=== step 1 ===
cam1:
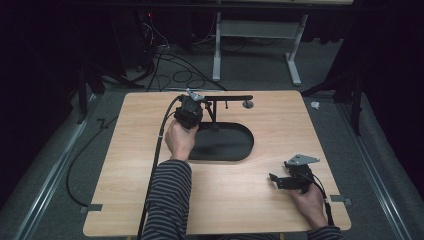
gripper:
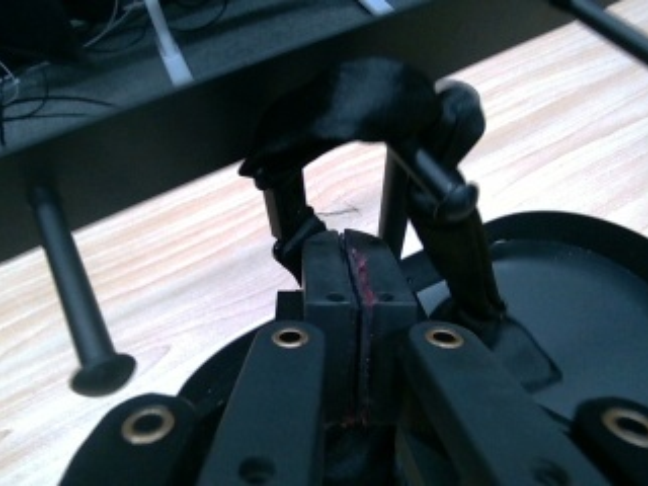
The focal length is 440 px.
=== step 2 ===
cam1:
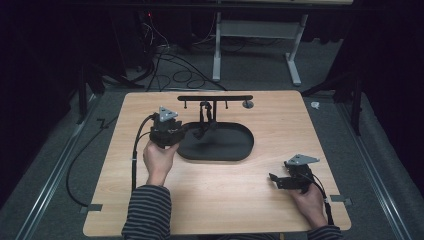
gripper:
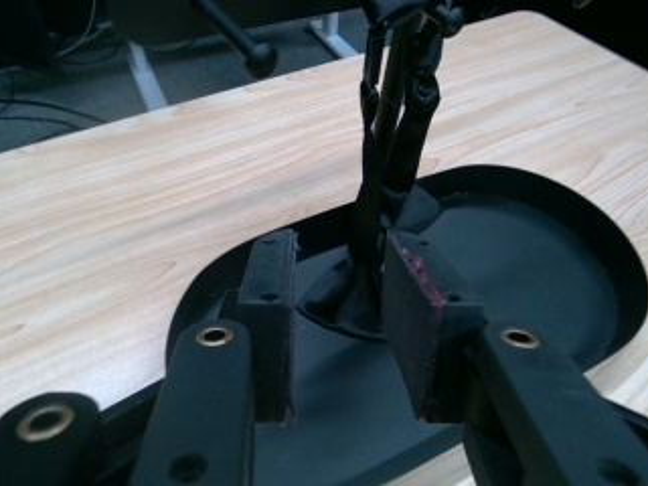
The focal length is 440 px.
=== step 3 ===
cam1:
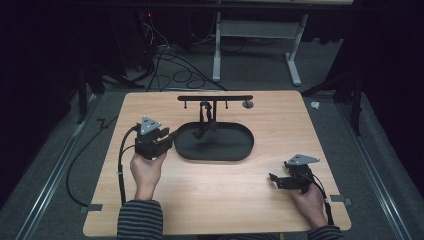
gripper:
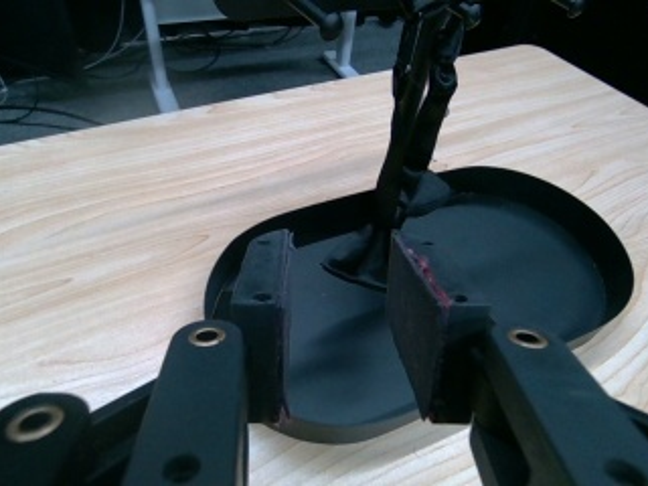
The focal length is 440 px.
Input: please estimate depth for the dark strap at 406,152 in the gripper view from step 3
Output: approximately 24.4 centimeters
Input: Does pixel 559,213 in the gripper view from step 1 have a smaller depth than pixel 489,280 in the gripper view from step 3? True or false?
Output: true
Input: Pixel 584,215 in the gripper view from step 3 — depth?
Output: approximately 34.7 centimeters
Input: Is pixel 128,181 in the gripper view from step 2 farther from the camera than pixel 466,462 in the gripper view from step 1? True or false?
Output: true
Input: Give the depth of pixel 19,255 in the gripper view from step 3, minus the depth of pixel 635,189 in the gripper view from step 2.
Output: -7.4 centimeters
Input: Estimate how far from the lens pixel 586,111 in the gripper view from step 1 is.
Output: approximately 34.8 centimeters
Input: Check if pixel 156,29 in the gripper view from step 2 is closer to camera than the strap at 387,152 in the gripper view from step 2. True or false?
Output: true
